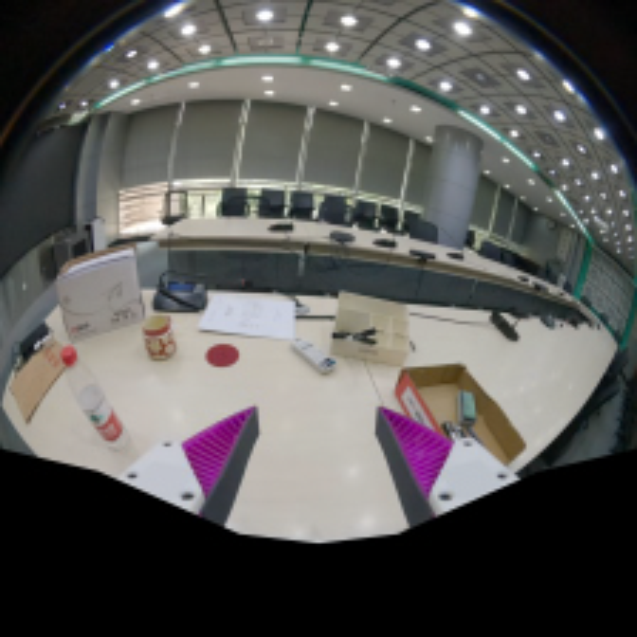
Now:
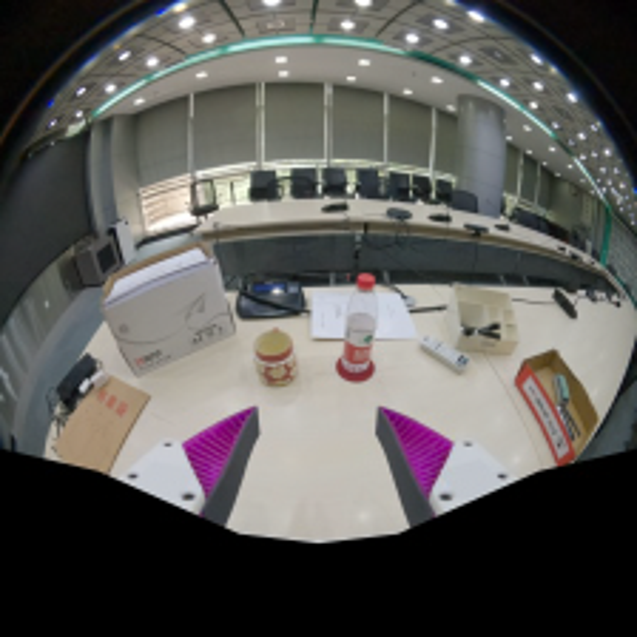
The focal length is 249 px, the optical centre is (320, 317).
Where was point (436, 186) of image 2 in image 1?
[403, 217]
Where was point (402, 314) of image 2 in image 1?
[287, 318]
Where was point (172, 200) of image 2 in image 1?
[147, 206]
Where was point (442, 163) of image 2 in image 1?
[412, 194]
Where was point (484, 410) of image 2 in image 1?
[341, 413]
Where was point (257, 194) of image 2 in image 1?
[226, 210]
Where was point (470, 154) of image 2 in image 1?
[438, 186]
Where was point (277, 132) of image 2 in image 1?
[254, 150]
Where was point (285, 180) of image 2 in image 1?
[254, 199]
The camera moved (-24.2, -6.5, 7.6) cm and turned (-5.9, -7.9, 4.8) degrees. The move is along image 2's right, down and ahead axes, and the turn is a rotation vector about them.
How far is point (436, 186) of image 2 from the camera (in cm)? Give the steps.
Same point in image 1: (403, 217)
Lens distortion: too large to triangulate
Depth ≈ 505.9 cm
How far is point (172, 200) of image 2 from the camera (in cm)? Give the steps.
Same point in image 1: (147, 206)
Lens distortion: too large to triangulate
Depth ≈ 397.7 cm
